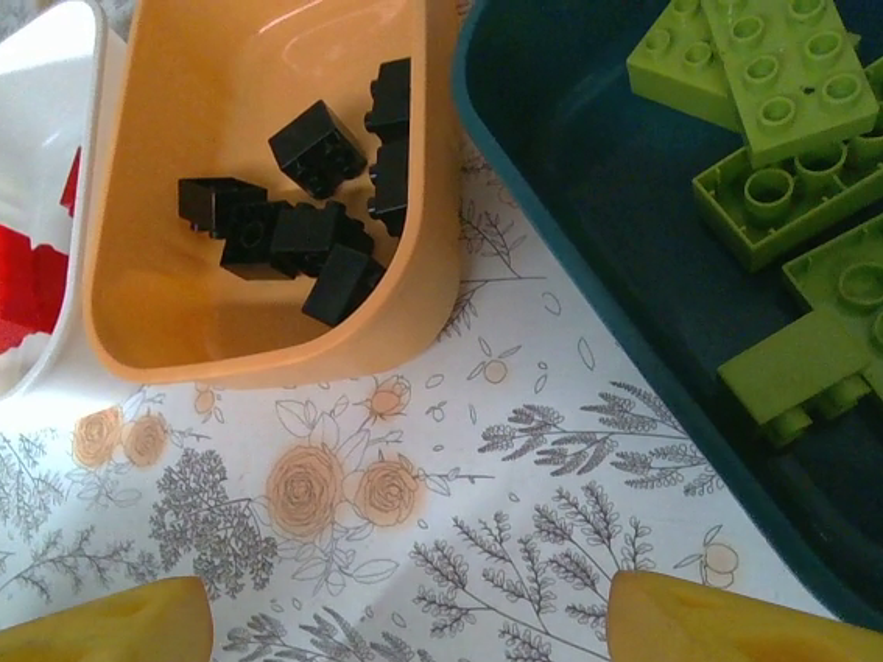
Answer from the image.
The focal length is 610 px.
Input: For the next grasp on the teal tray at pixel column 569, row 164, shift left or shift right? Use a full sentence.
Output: For alignment with the teal tray at pixel column 569, row 164, the direction of travel is right.
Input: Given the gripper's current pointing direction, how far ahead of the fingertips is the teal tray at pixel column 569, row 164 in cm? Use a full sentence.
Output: Counting only the direction the gripper points, the teal tray at pixel column 569, row 164 is ahead of the jaw tips by 18.4 centimeters.
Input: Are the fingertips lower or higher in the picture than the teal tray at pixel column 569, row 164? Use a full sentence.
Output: The fingertips are lower in the picture.
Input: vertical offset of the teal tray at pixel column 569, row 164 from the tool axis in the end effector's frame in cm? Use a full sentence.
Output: In the wrist view, the vertical jog that puts the tool tip in line with the teal tray at pixel column 569, row 164 is 4.5 centimeters up.
